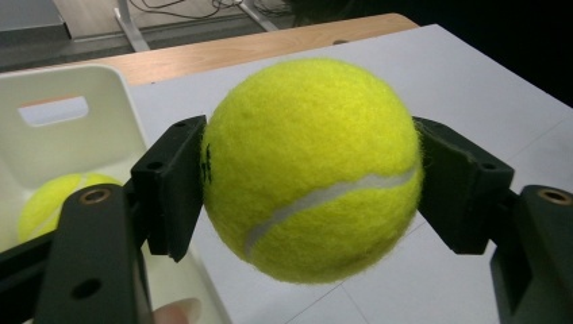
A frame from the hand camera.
distance camera to the point at (470, 199) - 75 mm.
closest to lens, the point at (166, 188) or the point at (118, 130) - The point at (166, 188).
depth at the point at (22, 85) - 201 mm.
